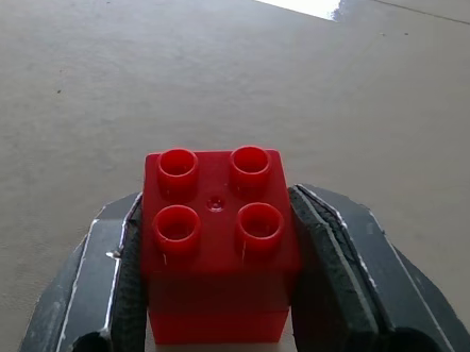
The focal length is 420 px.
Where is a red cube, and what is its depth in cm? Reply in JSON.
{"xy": [216, 242], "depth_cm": 7.9}
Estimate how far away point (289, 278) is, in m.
0.08
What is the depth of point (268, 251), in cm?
7.6
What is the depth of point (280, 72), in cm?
17.7
